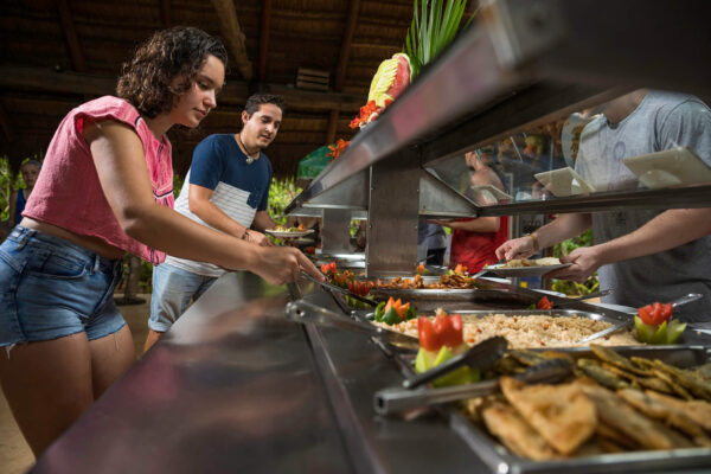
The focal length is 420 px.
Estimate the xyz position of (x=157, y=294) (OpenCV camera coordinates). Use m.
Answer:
(-1.27, 0.37, 2.70)

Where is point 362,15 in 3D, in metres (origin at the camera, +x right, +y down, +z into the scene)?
(0.10, -3.56, 6.78)

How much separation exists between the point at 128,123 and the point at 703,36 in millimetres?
1264

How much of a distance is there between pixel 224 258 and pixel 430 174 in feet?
4.29

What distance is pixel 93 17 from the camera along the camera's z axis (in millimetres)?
6398

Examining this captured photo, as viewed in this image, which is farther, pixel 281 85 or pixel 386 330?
pixel 281 85

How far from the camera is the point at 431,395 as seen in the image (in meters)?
0.58

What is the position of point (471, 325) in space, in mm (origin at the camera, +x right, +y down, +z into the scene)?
(327, 250, 1193)

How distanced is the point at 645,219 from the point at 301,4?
6.25 m

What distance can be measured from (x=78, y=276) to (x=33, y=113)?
8.25m

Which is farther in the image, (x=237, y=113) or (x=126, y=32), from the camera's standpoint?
(x=237, y=113)

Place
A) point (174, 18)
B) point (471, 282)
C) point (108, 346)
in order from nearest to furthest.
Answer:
point (108, 346) → point (471, 282) → point (174, 18)

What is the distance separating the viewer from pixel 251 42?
6.98 meters

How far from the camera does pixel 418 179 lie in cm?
216

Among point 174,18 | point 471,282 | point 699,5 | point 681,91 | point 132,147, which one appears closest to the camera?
point 699,5

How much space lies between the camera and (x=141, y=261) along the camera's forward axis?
23.5 ft

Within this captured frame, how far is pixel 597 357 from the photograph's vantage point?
0.82 metres

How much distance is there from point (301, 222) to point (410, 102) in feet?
17.7

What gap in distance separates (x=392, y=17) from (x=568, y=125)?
6.28 m

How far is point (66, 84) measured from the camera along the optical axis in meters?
6.71

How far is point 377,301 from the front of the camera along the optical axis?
1.45 m

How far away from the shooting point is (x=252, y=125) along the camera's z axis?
3.02m

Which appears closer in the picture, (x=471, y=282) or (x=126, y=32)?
(x=471, y=282)
